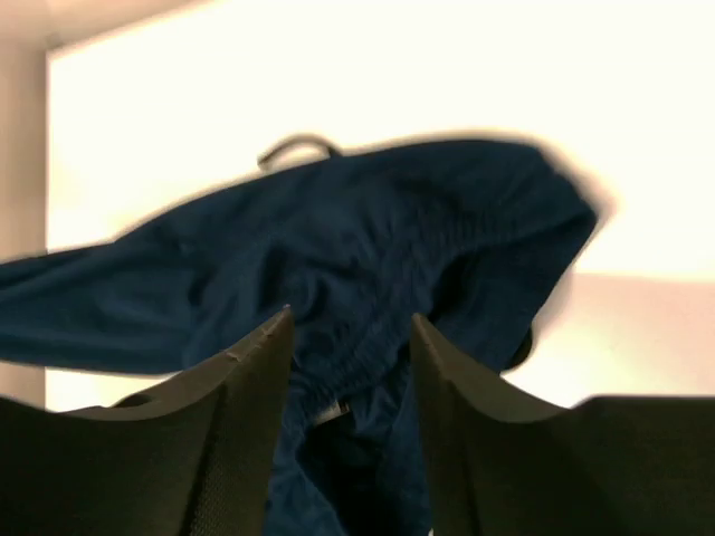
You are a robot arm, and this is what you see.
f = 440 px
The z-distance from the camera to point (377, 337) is 11.1 inches.
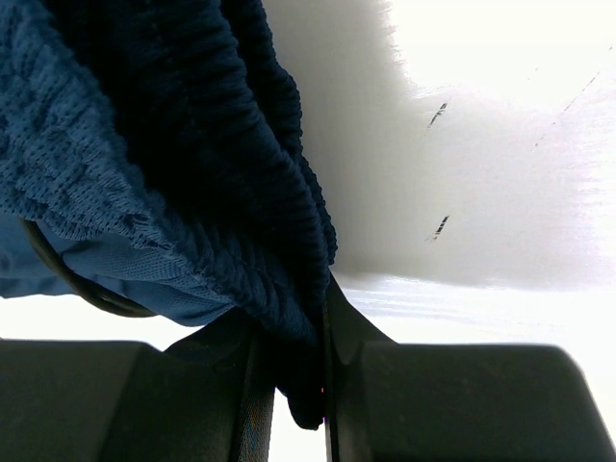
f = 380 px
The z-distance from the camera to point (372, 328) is 3.5 inches.
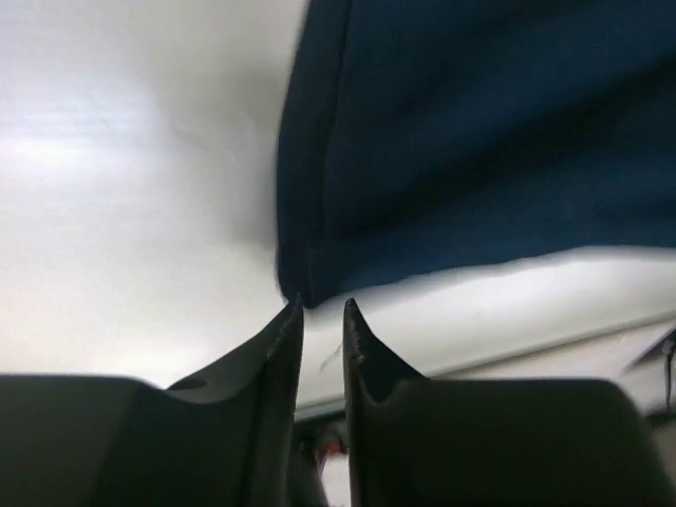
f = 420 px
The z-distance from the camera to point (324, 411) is 14.5 inches.
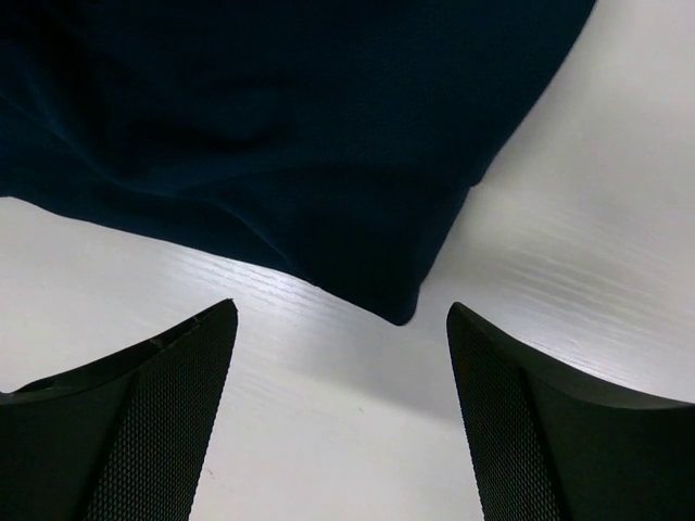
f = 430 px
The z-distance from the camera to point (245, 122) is 6.8 inches.
